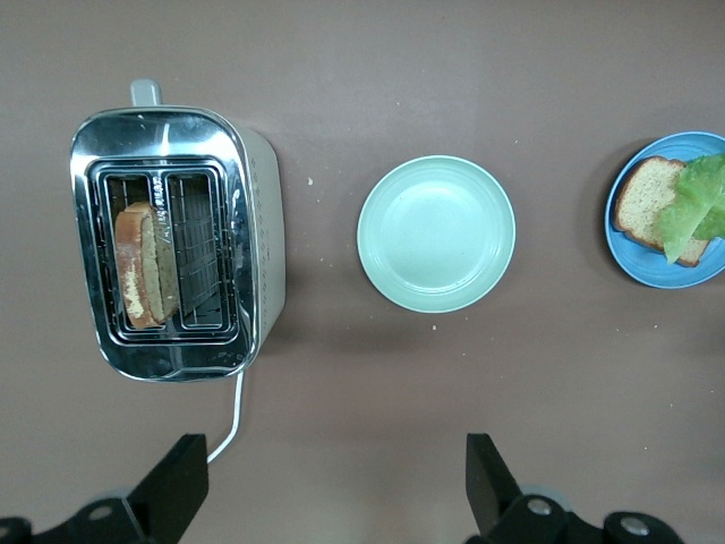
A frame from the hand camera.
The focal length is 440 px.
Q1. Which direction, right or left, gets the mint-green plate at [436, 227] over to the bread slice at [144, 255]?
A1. Left.

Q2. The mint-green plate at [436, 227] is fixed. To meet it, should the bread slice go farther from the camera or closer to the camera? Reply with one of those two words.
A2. Farther.

